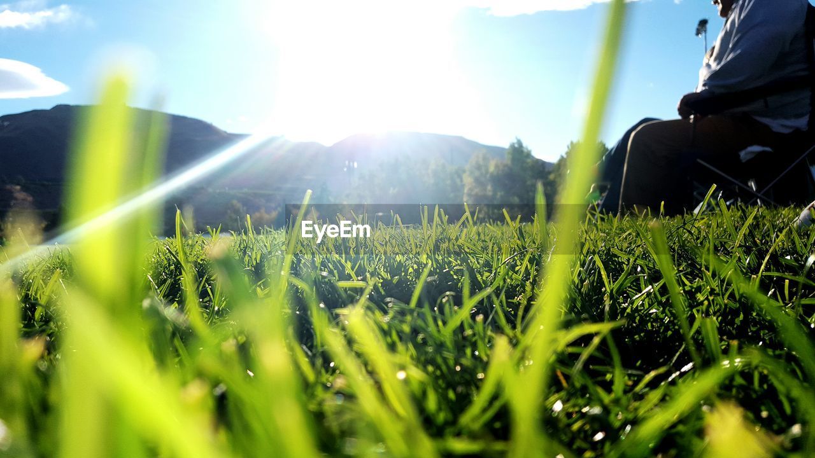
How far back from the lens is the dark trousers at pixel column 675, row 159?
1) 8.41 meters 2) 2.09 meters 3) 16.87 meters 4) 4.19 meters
2
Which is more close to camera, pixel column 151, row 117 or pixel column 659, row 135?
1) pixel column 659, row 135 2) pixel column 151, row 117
2
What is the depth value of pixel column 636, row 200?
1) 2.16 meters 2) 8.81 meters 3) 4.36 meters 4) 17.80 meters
1
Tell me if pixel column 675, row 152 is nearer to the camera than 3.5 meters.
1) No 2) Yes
2
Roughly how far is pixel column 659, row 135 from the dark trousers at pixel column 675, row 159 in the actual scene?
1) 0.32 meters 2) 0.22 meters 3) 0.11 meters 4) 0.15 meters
3
